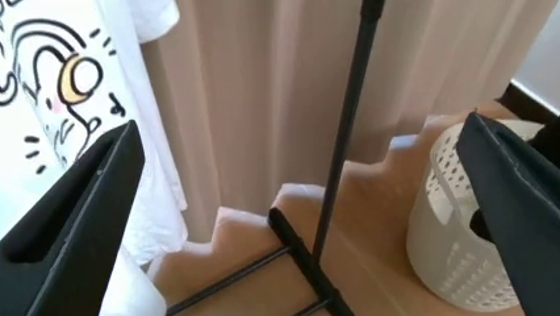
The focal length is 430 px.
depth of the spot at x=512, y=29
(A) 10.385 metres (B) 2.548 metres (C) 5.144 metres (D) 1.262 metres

(D)

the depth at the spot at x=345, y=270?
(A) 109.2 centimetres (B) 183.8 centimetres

(A)

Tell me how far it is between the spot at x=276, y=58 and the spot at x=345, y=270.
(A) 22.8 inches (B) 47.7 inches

(A)

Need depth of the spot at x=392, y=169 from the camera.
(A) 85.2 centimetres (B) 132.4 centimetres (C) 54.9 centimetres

(B)

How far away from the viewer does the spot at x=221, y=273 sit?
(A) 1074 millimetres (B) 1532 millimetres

(A)

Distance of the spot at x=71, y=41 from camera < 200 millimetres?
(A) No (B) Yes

(A)

